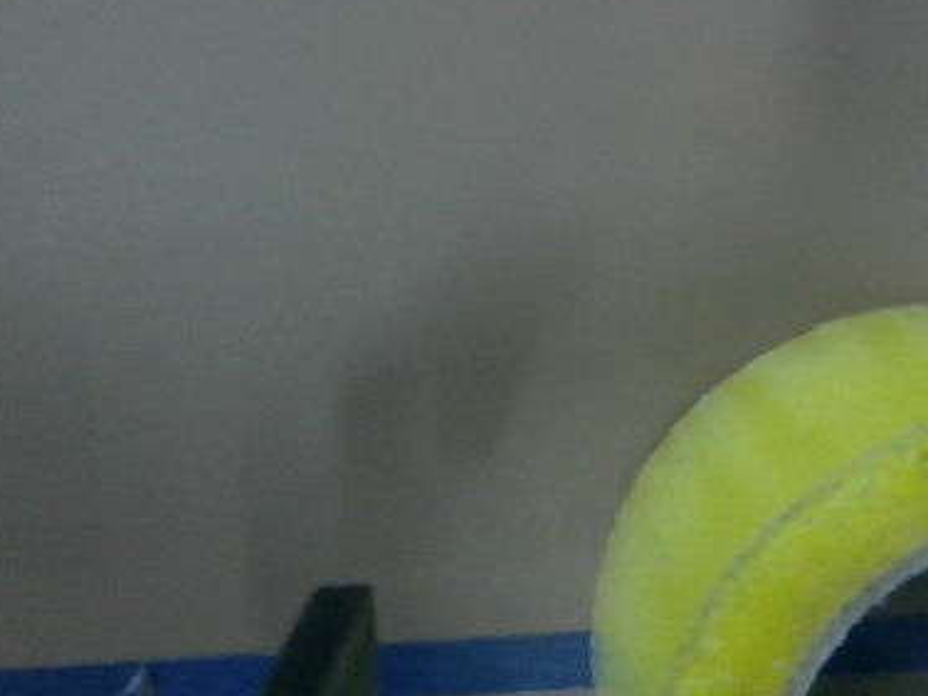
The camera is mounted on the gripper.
left or right from the gripper to the tape: right
wrist frame vert delta from the tool axis to the tape (cm): 3.0 up
